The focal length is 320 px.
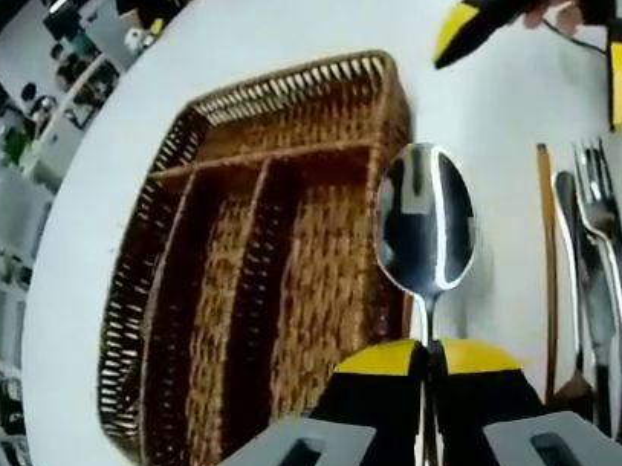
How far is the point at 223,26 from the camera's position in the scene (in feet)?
1.848

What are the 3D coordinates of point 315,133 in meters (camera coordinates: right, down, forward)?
(0.002, -0.083, 0.268)

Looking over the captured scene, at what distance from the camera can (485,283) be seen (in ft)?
0.534

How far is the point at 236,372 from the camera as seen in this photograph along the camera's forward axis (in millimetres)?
205

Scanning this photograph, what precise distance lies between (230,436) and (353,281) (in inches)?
5.53

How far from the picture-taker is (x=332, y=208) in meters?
0.228

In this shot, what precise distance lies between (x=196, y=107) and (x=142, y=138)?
0.715ft

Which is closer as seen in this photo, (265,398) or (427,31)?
(265,398)

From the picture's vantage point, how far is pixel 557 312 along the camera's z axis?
135mm

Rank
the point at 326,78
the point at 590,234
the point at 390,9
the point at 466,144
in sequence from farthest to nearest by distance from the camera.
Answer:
the point at 390,9
the point at 326,78
the point at 466,144
the point at 590,234

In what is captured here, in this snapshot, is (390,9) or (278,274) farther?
(390,9)

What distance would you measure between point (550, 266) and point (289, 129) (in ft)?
0.785

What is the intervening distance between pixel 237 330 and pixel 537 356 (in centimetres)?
18.3

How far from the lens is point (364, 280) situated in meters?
0.161

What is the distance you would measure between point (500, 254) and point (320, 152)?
13.0 centimetres

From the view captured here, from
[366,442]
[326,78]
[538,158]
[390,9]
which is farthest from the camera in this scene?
[390,9]

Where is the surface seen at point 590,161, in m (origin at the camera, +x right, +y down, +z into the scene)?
(0.181, -0.046, 0.151)

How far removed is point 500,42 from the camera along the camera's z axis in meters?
0.227

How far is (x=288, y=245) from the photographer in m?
0.235

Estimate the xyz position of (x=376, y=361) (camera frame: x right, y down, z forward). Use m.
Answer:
(0.018, 0.040, 0.094)

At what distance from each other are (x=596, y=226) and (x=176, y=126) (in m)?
0.399

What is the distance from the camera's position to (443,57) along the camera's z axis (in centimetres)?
14.9
